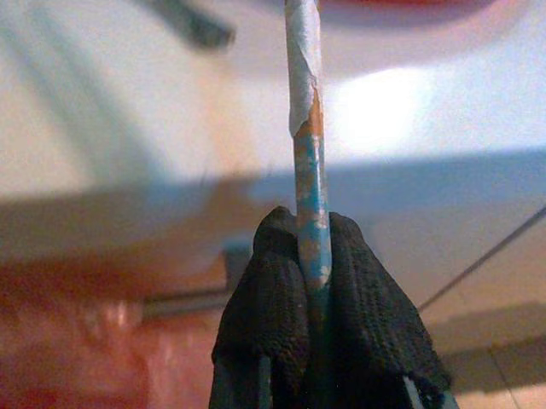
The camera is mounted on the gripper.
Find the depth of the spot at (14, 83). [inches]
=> 6.1 inches
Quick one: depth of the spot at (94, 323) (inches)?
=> 6.8 inches
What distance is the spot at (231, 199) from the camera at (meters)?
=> 0.134 meters
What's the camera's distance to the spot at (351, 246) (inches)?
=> 3.0 inches
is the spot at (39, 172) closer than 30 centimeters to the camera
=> yes
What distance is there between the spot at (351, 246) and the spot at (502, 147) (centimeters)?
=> 12.1 centimeters
